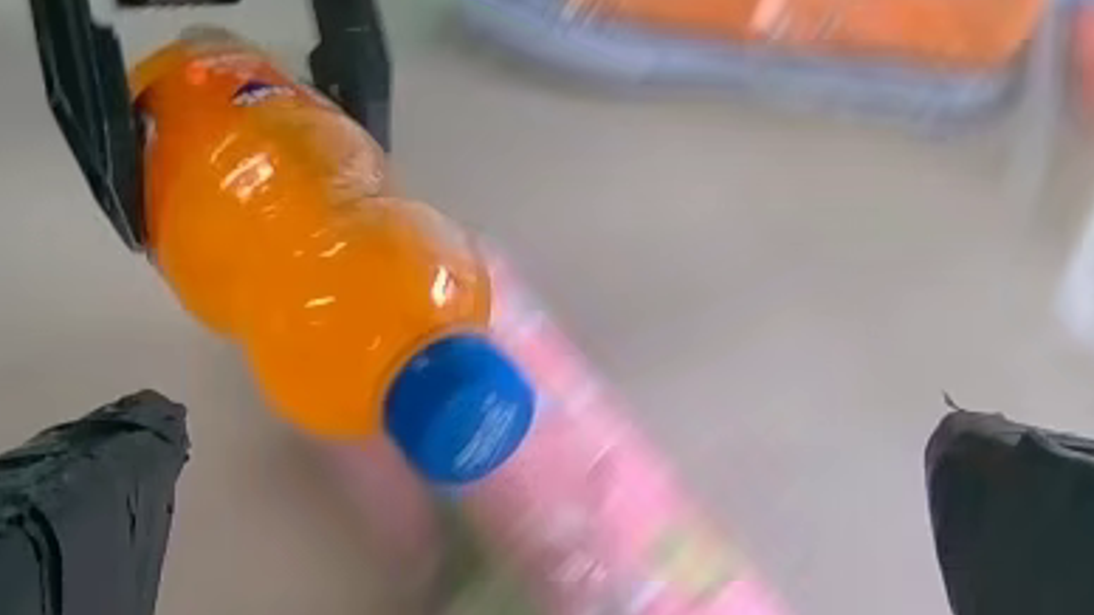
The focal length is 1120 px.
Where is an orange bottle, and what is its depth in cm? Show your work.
Position in the image: (348, 286)
Edges: (241, 342), (389, 194)
Size in the image = √((389 − 241)² + (342 − 194)²) = 209 px
Actual size ≈ 4.4 cm
Distance = focal length × actual size / size in the image = 1120 × 4.4 / 209 = 23.6 cm
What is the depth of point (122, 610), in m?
0.09
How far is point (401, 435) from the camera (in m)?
0.22
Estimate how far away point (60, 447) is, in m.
0.09
